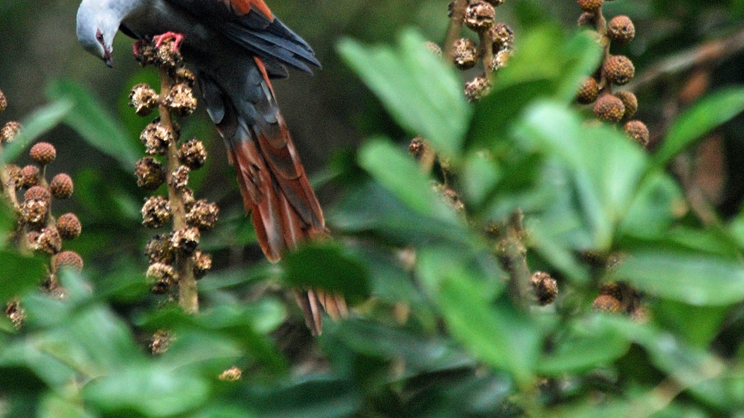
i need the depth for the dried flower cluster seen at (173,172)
I'd estimate 1.71 meters.
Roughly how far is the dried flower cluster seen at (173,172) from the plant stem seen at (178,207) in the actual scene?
0.04 meters or so.
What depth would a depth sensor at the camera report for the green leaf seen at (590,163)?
The camera is 1.22 meters from the green leaf seen at (590,163).
